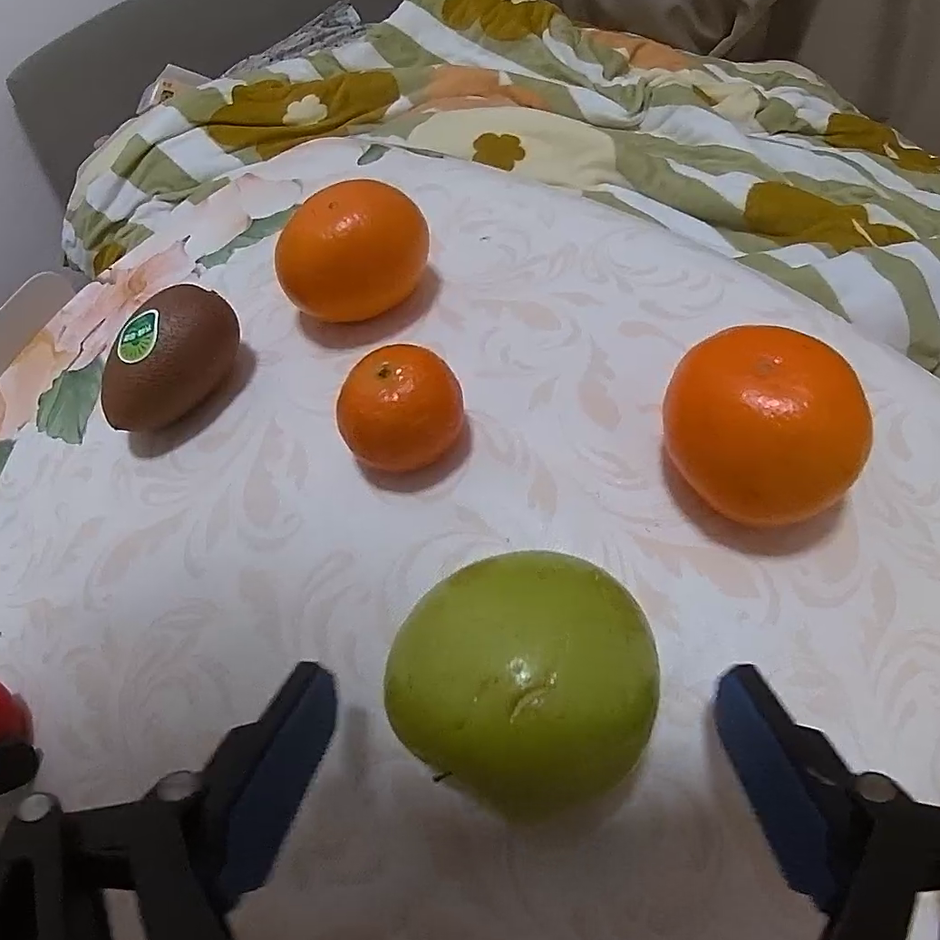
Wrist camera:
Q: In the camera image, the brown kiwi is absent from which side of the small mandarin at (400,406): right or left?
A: right
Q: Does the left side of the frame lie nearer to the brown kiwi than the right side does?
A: yes
